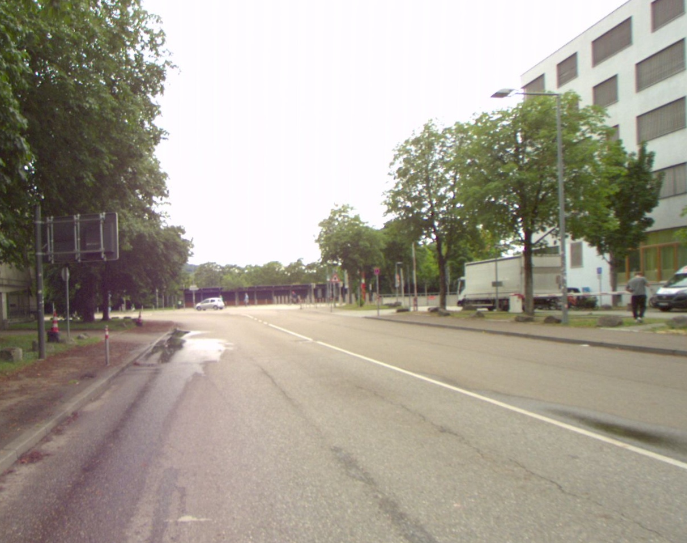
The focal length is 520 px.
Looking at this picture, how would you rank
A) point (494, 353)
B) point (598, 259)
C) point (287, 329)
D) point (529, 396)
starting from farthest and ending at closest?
point (598, 259) > point (287, 329) > point (494, 353) > point (529, 396)

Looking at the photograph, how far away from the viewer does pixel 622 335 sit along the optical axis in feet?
57.1

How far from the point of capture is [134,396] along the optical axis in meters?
8.86

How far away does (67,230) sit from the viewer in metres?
13.0

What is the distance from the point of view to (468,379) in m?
10.7

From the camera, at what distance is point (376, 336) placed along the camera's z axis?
20926mm

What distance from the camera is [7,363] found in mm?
10743

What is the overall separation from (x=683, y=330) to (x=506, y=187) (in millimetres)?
8841

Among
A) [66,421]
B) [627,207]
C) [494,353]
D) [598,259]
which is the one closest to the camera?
[66,421]

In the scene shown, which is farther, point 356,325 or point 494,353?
point 356,325

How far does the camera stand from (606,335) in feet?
57.8

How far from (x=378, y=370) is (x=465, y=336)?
866 centimetres

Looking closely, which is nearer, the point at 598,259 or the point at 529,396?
the point at 529,396

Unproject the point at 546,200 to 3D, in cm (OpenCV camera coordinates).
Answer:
(778, -280, 2470)

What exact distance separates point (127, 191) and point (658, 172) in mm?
35132

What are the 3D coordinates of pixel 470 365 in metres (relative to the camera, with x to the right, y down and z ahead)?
(2.62, 2.15, 12.62)

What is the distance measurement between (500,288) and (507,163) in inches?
511

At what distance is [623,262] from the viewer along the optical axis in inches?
1492

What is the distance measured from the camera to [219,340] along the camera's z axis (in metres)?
21.2

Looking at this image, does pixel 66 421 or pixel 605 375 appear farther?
pixel 605 375

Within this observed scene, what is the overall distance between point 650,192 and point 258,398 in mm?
33341

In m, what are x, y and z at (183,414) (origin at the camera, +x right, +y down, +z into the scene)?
(-2.44, 2.16, 7.38)

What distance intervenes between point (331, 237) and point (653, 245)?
72.3 feet
